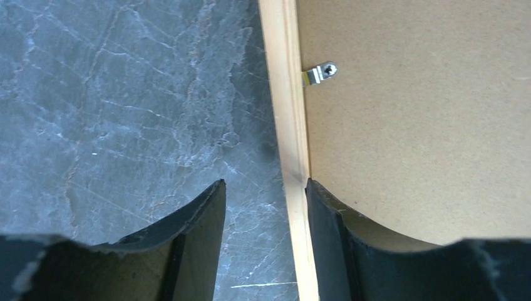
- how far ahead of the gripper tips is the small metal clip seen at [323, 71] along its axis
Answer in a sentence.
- The remaining forward travel before the fingers are even with the small metal clip seen at [323, 71] is 3.6 centimetres.
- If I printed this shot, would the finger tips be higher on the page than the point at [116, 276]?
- Yes.
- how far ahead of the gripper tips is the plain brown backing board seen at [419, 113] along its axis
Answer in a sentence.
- The remaining forward travel before the fingers are even with the plain brown backing board seen at [419, 113] is 2.5 centimetres.
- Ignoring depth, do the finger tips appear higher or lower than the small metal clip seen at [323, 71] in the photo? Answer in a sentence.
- The finger tips are lower in the photo.
